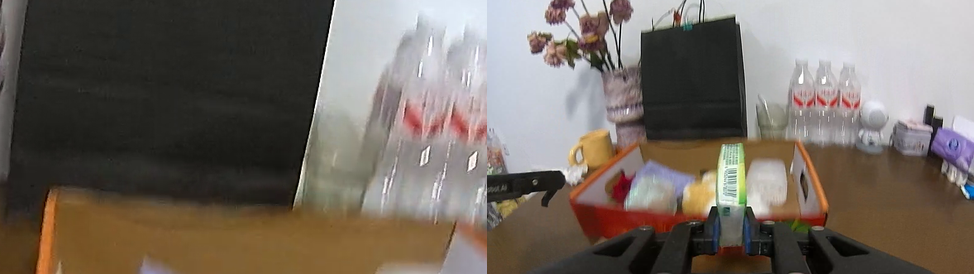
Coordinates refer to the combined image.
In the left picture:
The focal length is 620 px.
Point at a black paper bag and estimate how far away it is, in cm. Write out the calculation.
Pixel: (179, 35)
Opposite edges: (24, 22), (321, 71)
Size in pixels = √((321 - 24)² + (71 - 22)²) = 301 px
Physical size ≈ 25.4 cm
Distance from the camera = focal length × physical size / size in pixels = 620 × 25.4 / 301 = 52.3 cm
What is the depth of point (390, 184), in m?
0.667
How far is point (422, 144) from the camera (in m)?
0.646
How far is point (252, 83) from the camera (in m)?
0.524
